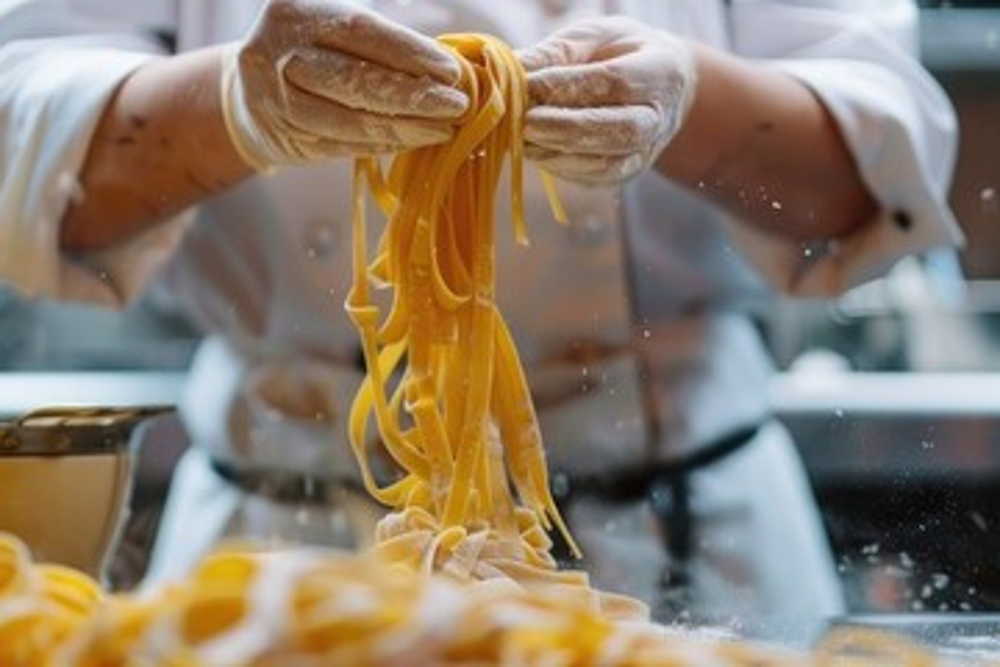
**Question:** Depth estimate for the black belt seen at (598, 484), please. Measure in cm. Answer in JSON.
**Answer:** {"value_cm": 229.2}

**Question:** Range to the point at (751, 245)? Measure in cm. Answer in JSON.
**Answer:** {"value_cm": 226.1}

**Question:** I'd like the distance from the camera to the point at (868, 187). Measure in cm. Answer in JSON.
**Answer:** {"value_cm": 223.6}

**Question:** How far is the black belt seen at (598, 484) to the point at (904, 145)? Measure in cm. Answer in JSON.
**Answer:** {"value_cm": 32.3}

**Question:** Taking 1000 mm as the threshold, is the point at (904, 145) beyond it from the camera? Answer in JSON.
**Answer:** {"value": true}

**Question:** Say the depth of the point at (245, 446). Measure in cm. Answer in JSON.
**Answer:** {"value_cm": 234.4}

